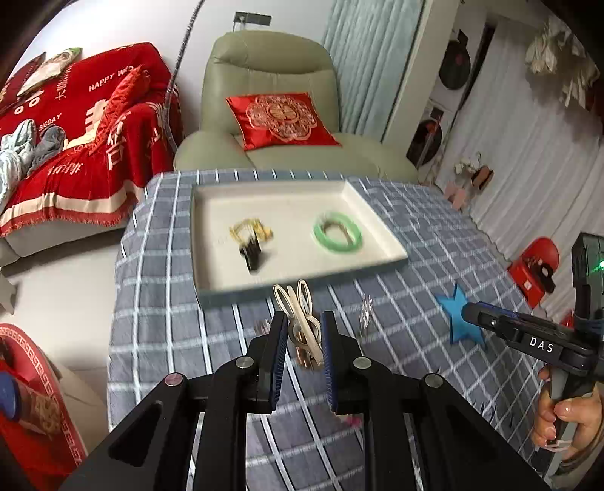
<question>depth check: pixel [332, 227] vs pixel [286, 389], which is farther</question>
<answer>Pixel [332, 227].</answer>
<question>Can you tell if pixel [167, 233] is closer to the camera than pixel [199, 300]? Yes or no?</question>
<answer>No.</answer>
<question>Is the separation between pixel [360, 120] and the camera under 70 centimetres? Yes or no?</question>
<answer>No.</answer>
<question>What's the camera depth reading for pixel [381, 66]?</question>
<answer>~87.5 centimetres.</answer>
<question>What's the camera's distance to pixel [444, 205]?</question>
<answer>~57.6 centimetres.</answer>
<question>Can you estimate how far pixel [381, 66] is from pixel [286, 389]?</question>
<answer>~139.9 centimetres.</answer>
